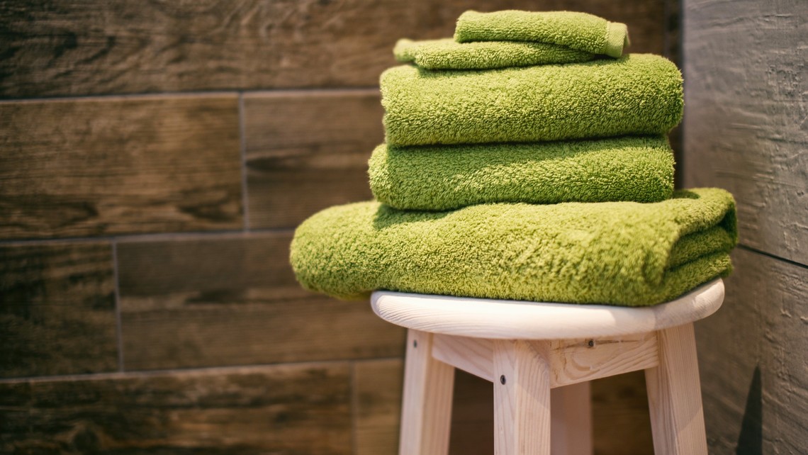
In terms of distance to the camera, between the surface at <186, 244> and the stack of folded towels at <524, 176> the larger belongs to the surface at <186, 244>.
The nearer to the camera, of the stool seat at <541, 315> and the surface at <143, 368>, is the stool seat at <541, 315>.
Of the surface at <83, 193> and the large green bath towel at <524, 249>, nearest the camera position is the large green bath towel at <524, 249>.
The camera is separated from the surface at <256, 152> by forty-two inches.
